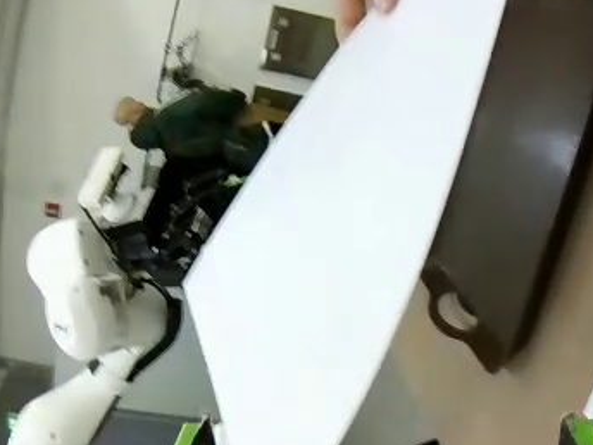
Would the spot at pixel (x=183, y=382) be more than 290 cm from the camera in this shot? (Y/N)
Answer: Y
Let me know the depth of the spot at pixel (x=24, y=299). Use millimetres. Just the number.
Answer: 4702
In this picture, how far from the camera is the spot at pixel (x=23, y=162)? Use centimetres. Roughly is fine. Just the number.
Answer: 435
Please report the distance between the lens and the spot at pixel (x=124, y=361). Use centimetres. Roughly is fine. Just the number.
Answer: 86
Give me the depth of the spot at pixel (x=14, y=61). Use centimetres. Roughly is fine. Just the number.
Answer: 405
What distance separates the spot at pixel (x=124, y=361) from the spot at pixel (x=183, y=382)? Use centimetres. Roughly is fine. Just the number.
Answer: 448
